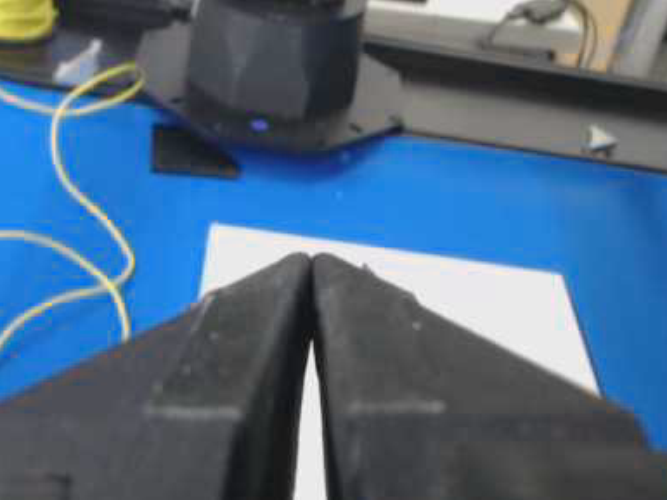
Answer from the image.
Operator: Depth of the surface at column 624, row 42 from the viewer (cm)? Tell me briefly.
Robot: It's roughly 220.7 centimetres from the lens.
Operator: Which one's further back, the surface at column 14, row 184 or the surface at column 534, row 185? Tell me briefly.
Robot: That would be the surface at column 534, row 185.
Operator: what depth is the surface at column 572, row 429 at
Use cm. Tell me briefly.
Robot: Close to 8.0 centimetres.
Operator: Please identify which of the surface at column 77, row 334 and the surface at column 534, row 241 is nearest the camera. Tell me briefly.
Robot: The surface at column 77, row 334 is closer.
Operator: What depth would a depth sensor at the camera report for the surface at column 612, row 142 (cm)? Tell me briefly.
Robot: Around 91.2 centimetres.
